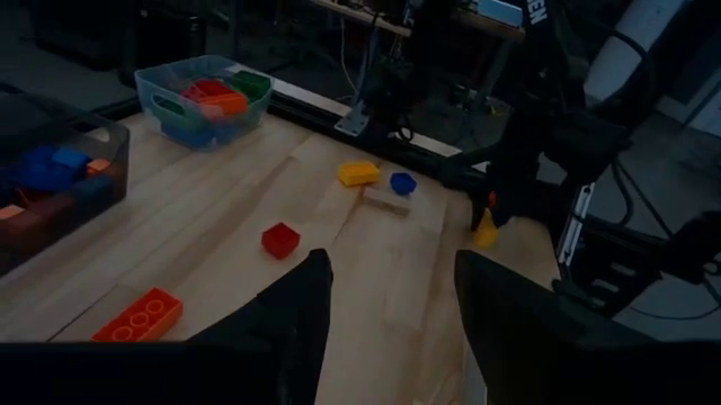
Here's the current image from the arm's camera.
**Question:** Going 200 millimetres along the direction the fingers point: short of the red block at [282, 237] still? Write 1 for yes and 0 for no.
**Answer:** 1

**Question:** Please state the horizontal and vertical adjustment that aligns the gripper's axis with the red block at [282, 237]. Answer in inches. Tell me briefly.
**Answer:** It's 4.1 inches to the left and 4.9 inches down.

